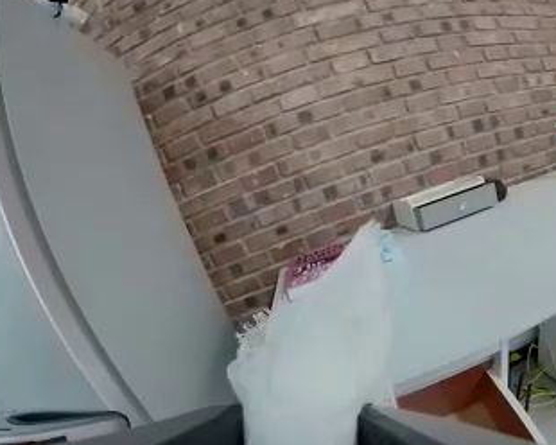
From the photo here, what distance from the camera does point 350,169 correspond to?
803mm

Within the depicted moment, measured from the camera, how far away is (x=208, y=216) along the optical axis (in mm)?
827

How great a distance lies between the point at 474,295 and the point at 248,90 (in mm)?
771

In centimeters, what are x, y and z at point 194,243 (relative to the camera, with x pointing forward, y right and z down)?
(83.6, -26.1, 6.0)

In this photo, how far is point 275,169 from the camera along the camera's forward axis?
810mm

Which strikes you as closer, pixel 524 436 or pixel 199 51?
pixel 524 436

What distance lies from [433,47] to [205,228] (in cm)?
93.3

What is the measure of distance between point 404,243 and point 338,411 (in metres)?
0.622

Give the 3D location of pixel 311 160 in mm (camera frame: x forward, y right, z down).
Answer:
(806, 96, -184)

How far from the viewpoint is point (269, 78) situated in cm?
78.7

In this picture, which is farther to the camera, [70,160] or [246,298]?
[246,298]

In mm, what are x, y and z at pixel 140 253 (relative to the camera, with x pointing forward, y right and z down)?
(482, -257, 52)

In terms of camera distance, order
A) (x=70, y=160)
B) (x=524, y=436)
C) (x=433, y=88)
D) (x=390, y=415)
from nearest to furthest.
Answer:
(x=390, y=415), (x=524, y=436), (x=70, y=160), (x=433, y=88)

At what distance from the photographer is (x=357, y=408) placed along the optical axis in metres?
0.071

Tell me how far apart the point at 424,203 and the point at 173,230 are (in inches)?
25.42

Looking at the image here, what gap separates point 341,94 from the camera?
30.91 inches

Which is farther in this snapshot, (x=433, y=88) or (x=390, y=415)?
(x=433, y=88)

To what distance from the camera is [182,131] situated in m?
0.808

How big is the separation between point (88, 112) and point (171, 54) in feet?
1.442

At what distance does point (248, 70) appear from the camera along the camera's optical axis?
0.787 meters

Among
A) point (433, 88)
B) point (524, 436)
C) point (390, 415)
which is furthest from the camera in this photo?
point (433, 88)

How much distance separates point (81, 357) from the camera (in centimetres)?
24.7

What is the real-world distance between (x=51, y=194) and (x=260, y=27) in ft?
2.482
